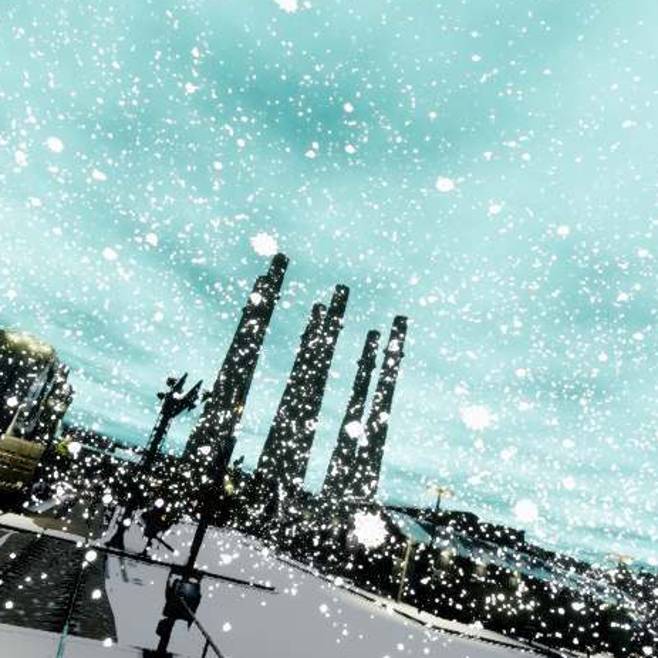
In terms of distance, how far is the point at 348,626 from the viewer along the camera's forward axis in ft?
71.5

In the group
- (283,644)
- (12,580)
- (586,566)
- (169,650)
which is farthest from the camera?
(586,566)

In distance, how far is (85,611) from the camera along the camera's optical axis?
11767mm

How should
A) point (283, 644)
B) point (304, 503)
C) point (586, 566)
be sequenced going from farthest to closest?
1. point (586, 566)
2. point (304, 503)
3. point (283, 644)

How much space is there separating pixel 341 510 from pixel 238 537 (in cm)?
3333

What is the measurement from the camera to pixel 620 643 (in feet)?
111

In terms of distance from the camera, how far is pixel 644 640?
60410 mm

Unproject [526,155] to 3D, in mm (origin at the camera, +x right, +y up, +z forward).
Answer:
(3331, 2858, 8028)

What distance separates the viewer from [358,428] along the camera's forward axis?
14.0 feet

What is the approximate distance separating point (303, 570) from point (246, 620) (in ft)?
107

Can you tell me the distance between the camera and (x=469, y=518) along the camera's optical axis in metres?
49.6

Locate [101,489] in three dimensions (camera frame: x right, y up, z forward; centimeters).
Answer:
(-3857, -2766, 7436)

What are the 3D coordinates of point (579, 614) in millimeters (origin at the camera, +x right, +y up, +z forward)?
(18907, -21788, 32742)

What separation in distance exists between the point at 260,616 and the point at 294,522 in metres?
45.6

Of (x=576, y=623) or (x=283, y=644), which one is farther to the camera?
(x=576, y=623)

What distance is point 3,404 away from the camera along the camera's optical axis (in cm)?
5114

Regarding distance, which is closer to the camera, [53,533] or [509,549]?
[53,533]

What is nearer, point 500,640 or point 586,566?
point 500,640

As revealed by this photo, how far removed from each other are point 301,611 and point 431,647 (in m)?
7.09

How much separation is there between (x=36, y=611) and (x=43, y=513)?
2386 centimetres

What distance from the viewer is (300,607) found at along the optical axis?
2318cm

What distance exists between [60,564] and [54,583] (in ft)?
11.2

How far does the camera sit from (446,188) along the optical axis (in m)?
3.61
